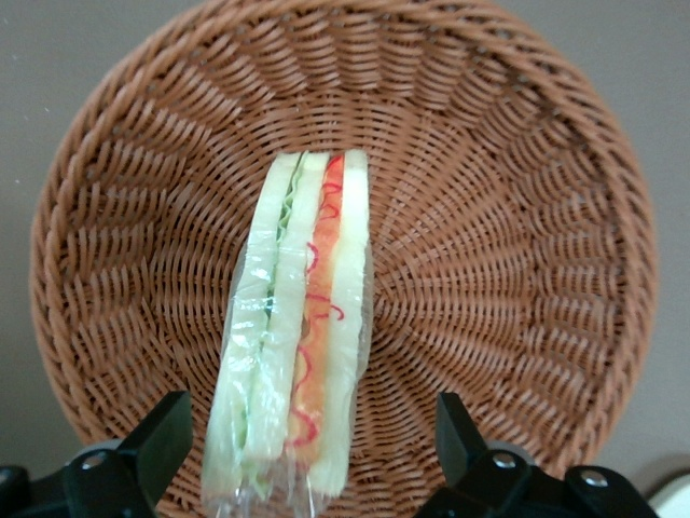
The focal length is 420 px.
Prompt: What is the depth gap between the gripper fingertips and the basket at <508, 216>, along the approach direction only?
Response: About 0.082 meters.

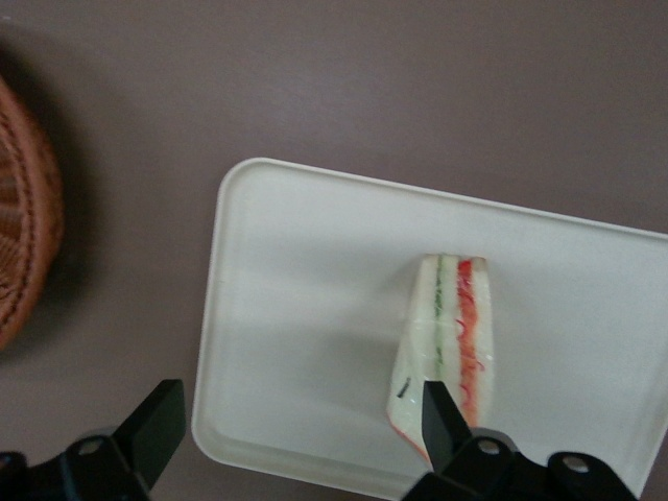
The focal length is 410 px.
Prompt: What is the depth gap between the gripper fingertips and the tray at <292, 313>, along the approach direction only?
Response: About 0.165 meters.

